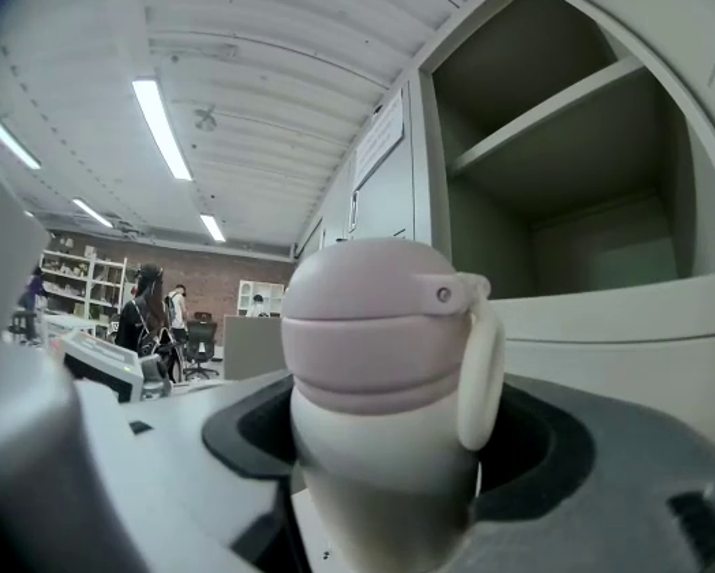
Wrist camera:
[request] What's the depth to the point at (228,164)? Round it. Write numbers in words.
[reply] Two hundred centimetres
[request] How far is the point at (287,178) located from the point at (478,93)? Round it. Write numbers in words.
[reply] Two hundred fifty-three centimetres
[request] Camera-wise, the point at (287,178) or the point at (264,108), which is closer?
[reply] The point at (264,108)
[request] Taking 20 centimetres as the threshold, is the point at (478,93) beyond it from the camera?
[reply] Yes
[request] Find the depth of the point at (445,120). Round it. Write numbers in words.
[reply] Twenty-seven centimetres
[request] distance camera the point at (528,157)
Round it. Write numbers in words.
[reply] Eighteen centimetres
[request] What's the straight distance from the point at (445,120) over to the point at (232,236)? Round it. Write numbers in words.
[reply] Five hundred seventeen centimetres
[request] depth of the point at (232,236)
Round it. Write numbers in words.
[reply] Four hundred thirty-seven centimetres
